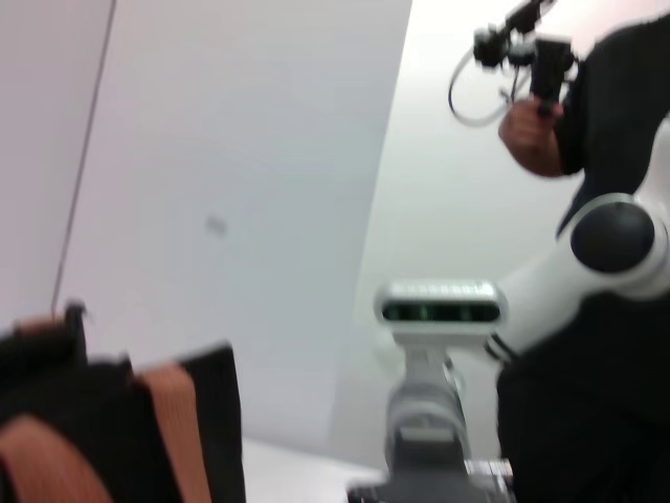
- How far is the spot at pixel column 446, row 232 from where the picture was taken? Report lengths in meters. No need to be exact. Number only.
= 1.80
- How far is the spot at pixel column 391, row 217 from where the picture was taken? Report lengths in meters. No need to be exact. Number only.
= 1.80
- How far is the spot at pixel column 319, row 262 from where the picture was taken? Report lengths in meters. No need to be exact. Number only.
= 0.91
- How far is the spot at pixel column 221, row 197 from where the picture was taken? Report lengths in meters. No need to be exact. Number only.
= 0.90
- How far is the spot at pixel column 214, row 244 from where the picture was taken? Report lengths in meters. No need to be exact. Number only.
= 0.90
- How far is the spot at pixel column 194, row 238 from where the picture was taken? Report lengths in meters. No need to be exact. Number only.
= 0.90
